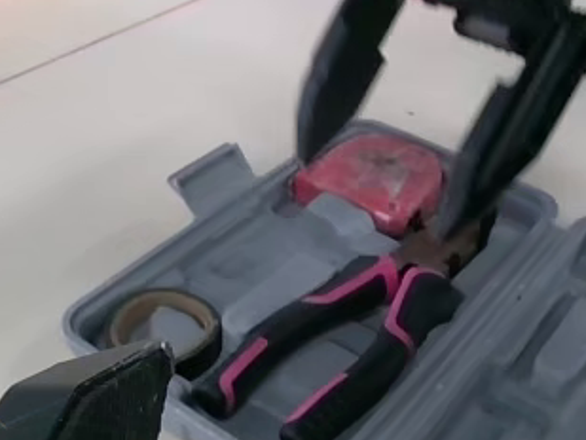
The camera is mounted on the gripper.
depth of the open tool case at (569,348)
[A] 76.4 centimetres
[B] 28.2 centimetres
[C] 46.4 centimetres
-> B
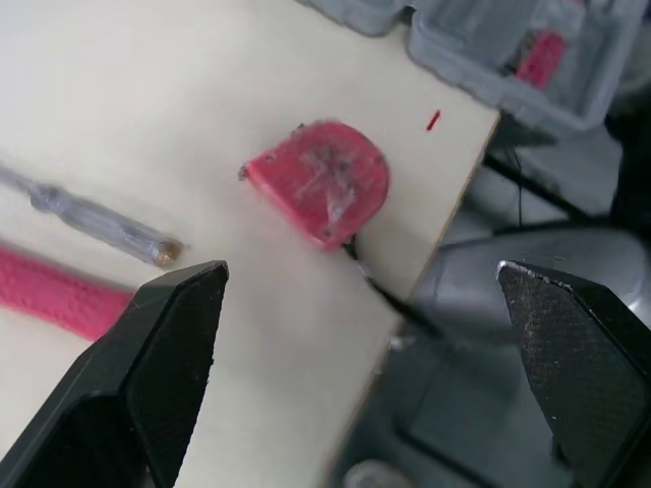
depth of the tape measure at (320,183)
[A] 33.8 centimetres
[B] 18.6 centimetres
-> B
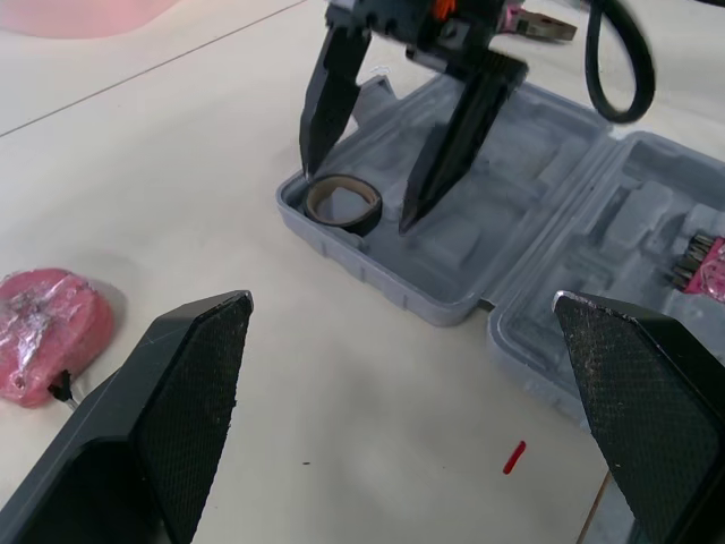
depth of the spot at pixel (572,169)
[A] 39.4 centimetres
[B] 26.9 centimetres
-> B
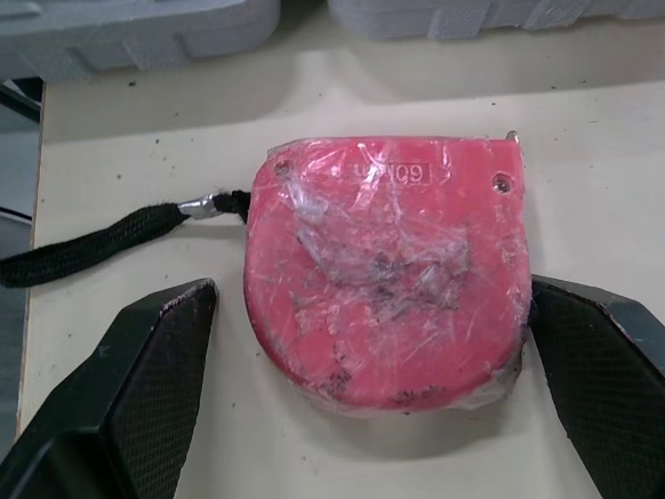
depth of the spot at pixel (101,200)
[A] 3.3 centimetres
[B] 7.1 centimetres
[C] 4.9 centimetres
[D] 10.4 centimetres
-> D
